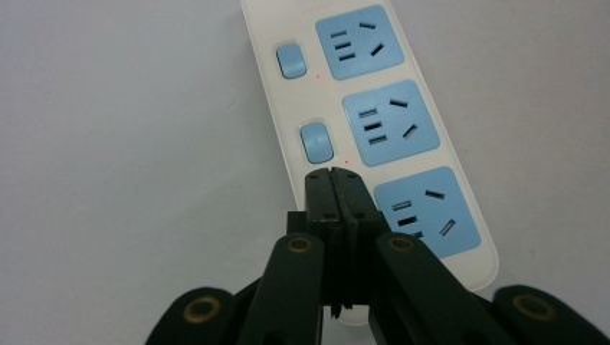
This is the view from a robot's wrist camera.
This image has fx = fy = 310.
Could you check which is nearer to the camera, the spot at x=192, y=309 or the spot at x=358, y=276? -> the spot at x=192, y=309
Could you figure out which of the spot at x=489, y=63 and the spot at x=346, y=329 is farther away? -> the spot at x=489, y=63
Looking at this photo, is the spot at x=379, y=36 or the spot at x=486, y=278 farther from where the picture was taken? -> the spot at x=379, y=36
